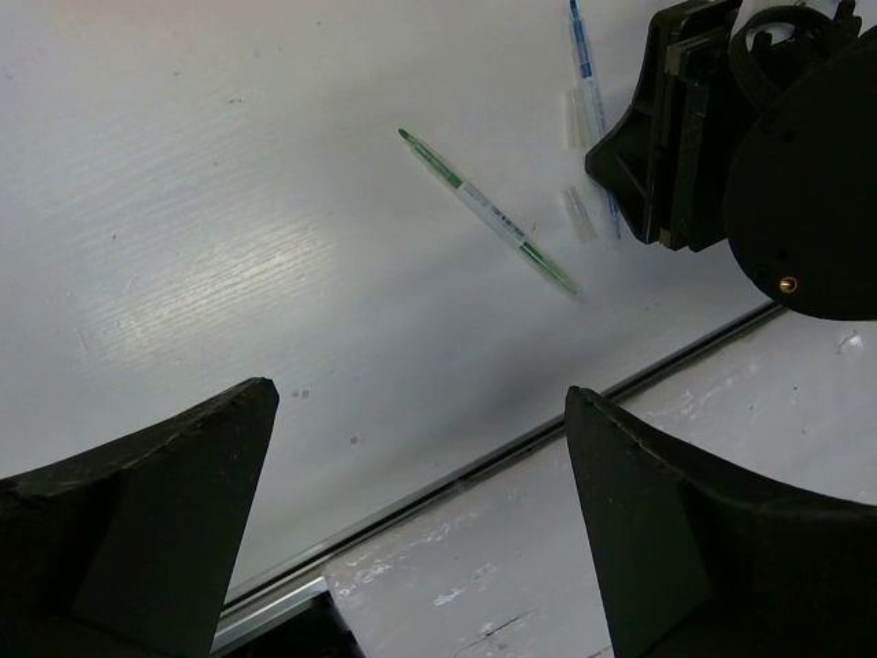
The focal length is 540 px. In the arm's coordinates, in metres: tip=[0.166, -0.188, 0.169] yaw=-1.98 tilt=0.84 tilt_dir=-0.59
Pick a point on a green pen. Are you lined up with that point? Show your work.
Green pen: pixel (492, 218)
Where the gripper would land, going straight down: (374, 347)
Gap right in the picture ≈ 0.067 m
Gap up in the picture ≈ 0.074 m
Picture right, in the arm's axes = (cos(yaw), sin(yaw)) = (cos(-1.98), sin(-1.98)) = (-0.398, -0.917)
Picture up, in the arm's axes = (-sin(yaw), cos(yaw)) = (0.917, -0.398)
Move = gap right · picture right + gap up · picture up = 0.067 · (-0.398, -0.917) + 0.074 · (0.917, -0.398) = (0.041, -0.091) m
Goal = tip + move = (0.166, -0.188) + (0.041, -0.091) = (0.207, -0.279) m
Length of the move = √(0.041² + (-0.091)²) = 0.100 m
Lined up (within 0.02 m)? 0.100 ≥ 0.02, so no
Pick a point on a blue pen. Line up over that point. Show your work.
Blue pen: pixel (587, 67)
Where the gripper would land, going straight down: (374, 347)
Gap right in the picture ≈ 0.123 m
Gap up in the picture ≈ 0.162 m
Picture right, in the arm's axes = (cos(yaw), sin(yaw)) = (cos(-1.98), sin(-1.98)) = (-0.398, -0.917)
Picture up, in the arm's axes = (-sin(yaw), cos(yaw)) = (0.917, -0.398)
Move = gap right · picture right + gap up · picture up = 0.123 · (-0.398, -0.917) + 0.162 · (0.917, -0.398) = (0.100, -0.177) m
Goal = tip + move = (0.166, -0.188) + (0.100, -0.177) = (0.266, -0.365) m
Length of the move = √(0.100² + (-0.177)²) = 0.203 m
Lined up before moving (within 0.02 m)? 0.203 ≥ 0.02, so no
